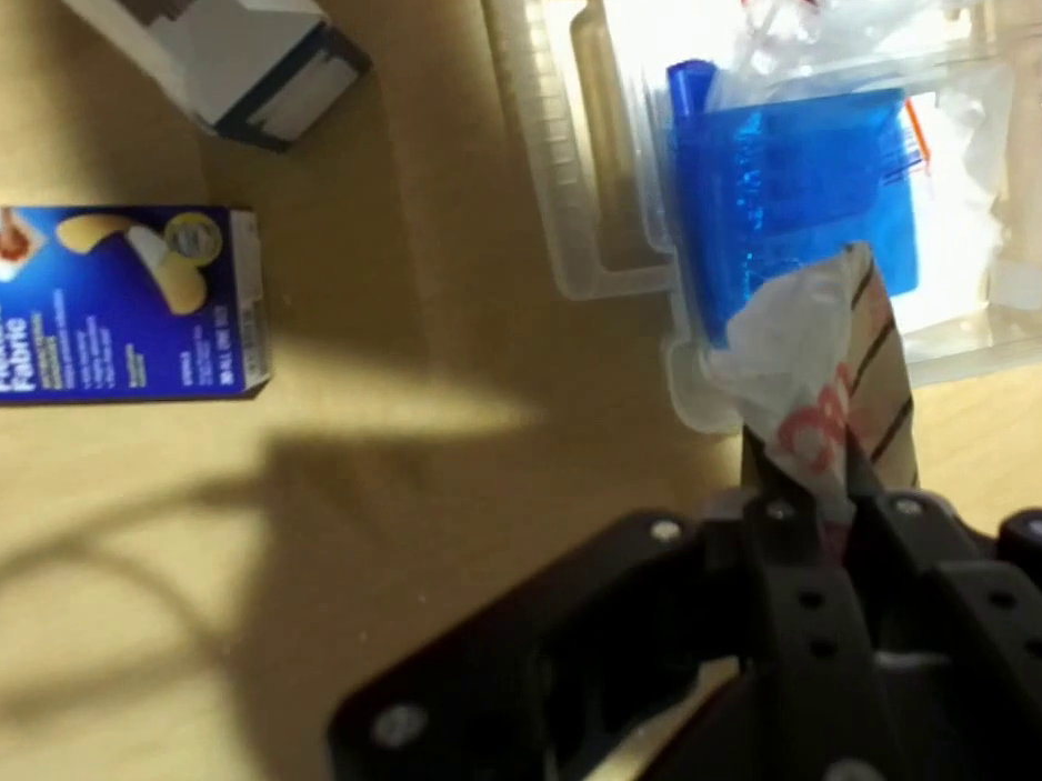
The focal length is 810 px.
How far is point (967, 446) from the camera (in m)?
0.394
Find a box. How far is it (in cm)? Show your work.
Position in the image: (92, 301)
Edge pixels: (99, 208), (99, 400)
Size in pixels = 400 - 208 = 192 px
Real size ~ 7.1 cm
Distance from the camera = focal length * real size / size in pixels = 810 * 7.1 / 192 = 30.0 cm
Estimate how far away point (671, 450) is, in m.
0.374
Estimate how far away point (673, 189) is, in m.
0.301
